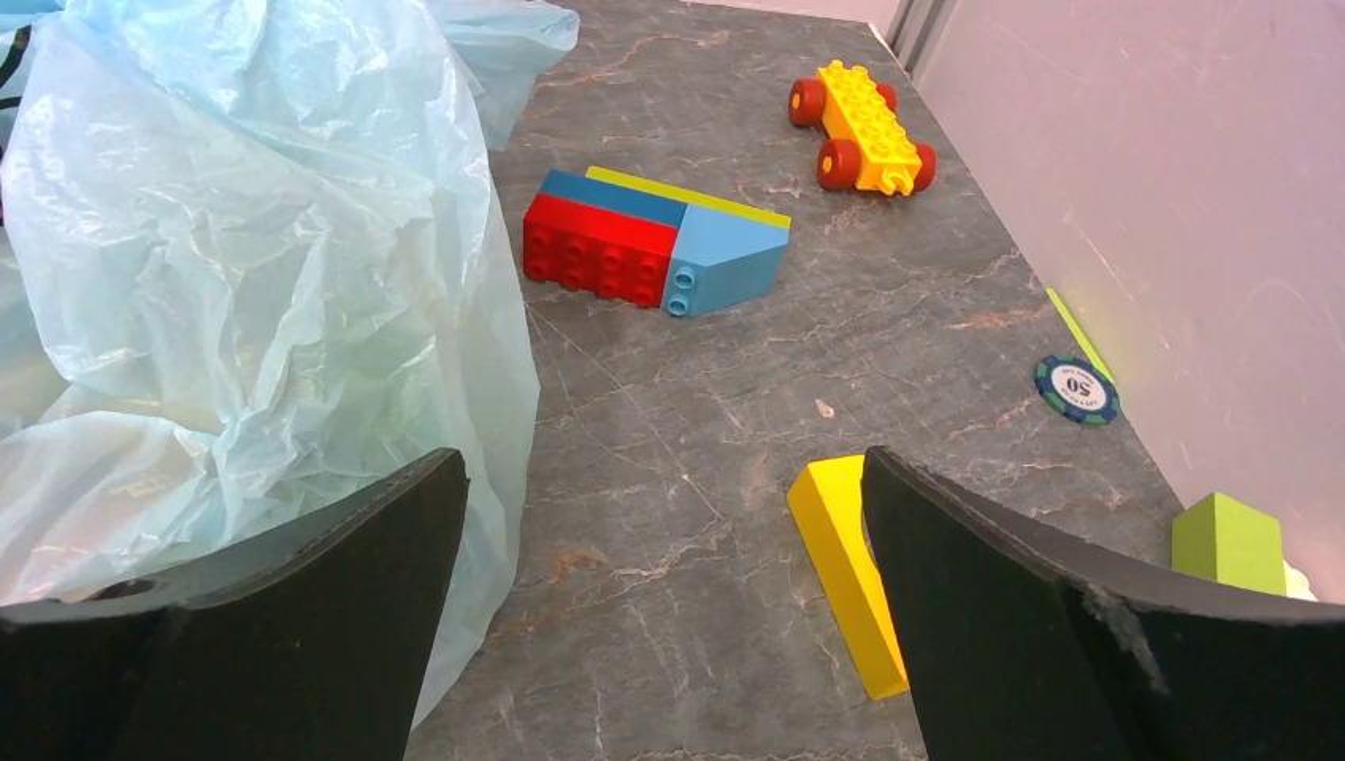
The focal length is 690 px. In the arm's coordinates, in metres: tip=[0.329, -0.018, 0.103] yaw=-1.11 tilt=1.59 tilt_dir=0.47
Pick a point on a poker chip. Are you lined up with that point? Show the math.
Poker chip: at (1076, 390)
Going straight down, the gripper lands at: (618, 621)
Error right in the image ~ 0.206 m
Error up in the image ~ 0.119 m
Image right, in the arm's axes = (cos(yaw), sin(yaw)) = (cos(-1.11), sin(-1.11)) = (0.445, -0.896)
Image up, in the arm's axes = (-sin(yaw), cos(yaw)) = (0.896, 0.445)
Move = error right * image right + error up * image up = 0.206 * (0.445, -0.896) + 0.119 * (0.896, 0.445) = (0.198, -0.132) m
New position = tip + move = (0.329, -0.018) + (0.198, -0.132) = (0.527, -0.150) m
Distance to move = sqrt(0.198**2 + (-0.132)**2) = 0.238 m
Lined up (within 0.02 m)? 0.238 >= 0.02, so no
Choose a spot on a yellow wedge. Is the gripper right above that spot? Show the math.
Yellow wedge: at (847, 569)
Going straight down, the gripper lands at: (618, 621)
Error right in the image ~ 0.072 m
Error up in the image ~ 0.014 m
Image right, in the arm's axes = (cos(yaw), sin(yaw)) = (cos(-1.11), sin(-1.11)) = (0.445, -0.896)
Image up, in the arm's axes = (-sin(yaw), cos(yaw)) = (0.896, 0.445)
Move = error right * image right + error up * image up = 0.072 * (0.445, -0.896) + 0.014 * (0.896, 0.445) = (0.045, -0.058) m
New position = tip + move = (0.329, -0.018) + (0.045, -0.058) = (0.374, -0.076) m
Distance to move = sqrt(0.045**2 + (-0.058)**2) = 0.073 m
Lined up (within 0.02 m)? 0.073 >= 0.02, so no
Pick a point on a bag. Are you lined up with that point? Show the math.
Bag: at (237, 286)
Going straight down, the gripper lands at: (618, 621)
Error right in the image ~ -0.088 m
Error up in the image ~ 0.015 m
Image right, in the arm's axes = (cos(yaw), sin(yaw)) = (cos(-1.11), sin(-1.11)) = (0.445, -0.896)
Image up, in the arm's axes = (-sin(yaw), cos(yaw)) = (0.896, 0.445)
Move = error right * image right + error up * image up = -0.088 * (0.445, -0.896) + 0.015 * (0.896, 0.445) = (-0.026, 0.086) m
New position = tip + move = (0.329, -0.018) + (-0.026, 0.086) = (0.303, 0.068) m
Distance to move = sqrt((-0.026)**2 + 0.086**2) = 0.090 m
Lined up (within 0.02 m)? 0.090 >= 0.02, so no
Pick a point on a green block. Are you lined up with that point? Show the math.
Green block: at (1226, 539)
Going straight down, the gripper lands at: (618, 621)
Error right in the image ~ 0.220 m
Error up in the image ~ 0.034 m
Image right, in the arm's axes = (cos(yaw), sin(yaw)) = (cos(-1.11), sin(-1.11)) = (0.445, -0.896)
Image up, in the arm's axes = (-sin(yaw), cos(yaw)) = (0.896, 0.445)
Move = error right * image right + error up * image up = 0.220 * (0.445, -0.896) + 0.034 * (0.896, 0.445) = (0.128, -0.182) m
New position = tip + move = (0.329, -0.018) + (0.128, -0.182) = (0.457, -0.200) m
Distance to move = sqrt(0.128**2 + (-0.182)**2) = 0.223 m
Lined up (within 0.02 m)? 0.223 >= 0.02, so no
